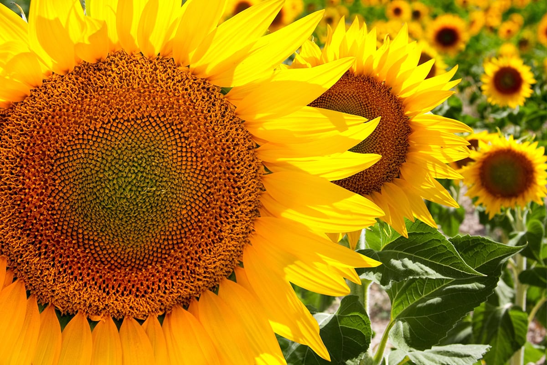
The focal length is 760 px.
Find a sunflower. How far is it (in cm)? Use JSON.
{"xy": [399, 122], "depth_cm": 81.8}
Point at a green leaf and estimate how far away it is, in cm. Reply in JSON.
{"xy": [445, 295], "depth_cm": 86.2}
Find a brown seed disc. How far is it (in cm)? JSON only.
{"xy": [382, 137], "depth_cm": 81.2}
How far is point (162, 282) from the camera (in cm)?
70.2
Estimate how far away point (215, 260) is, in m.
0.70
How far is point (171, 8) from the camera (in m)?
0.66
